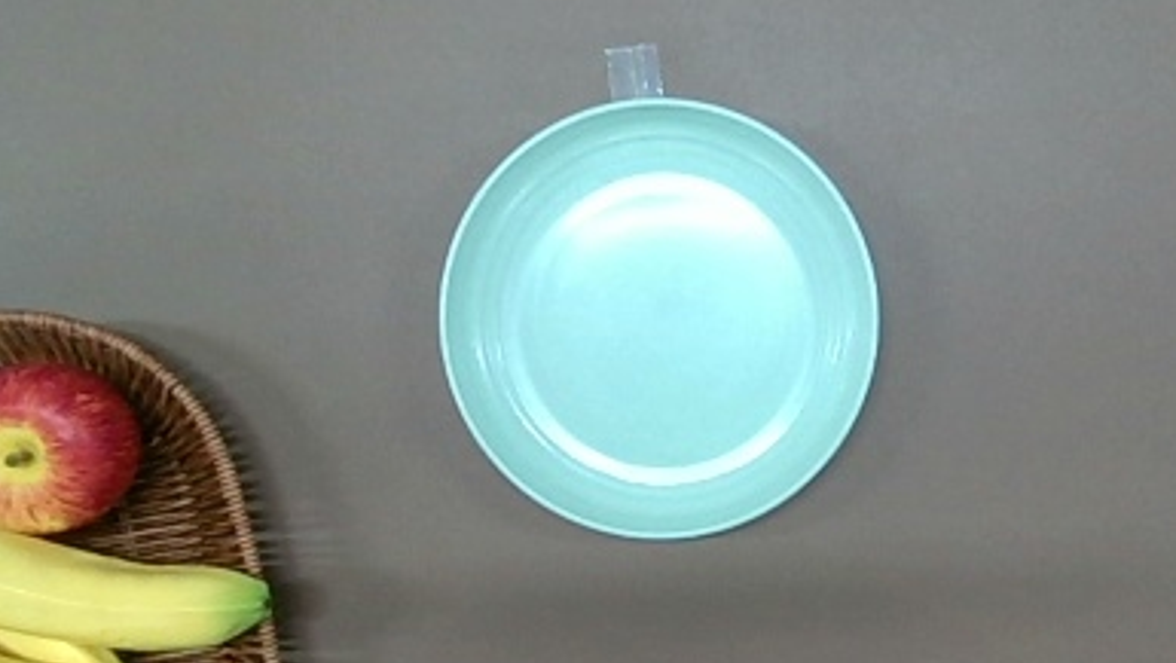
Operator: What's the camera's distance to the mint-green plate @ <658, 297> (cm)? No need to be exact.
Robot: It's about 55 centimetres away.
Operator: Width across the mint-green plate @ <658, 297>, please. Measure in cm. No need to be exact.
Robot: Somewhere near 20 centimetres.
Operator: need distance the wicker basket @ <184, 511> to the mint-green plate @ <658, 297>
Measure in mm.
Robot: Roughly 247 millimetres in a straight line.
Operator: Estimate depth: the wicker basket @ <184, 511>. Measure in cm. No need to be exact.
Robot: Maybe 56 centimetres.
